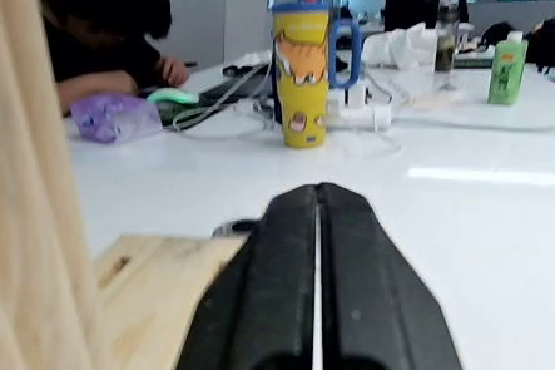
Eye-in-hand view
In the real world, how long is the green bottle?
Roughly 14.0 cm.
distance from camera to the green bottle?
Roughly 76.1 cm.
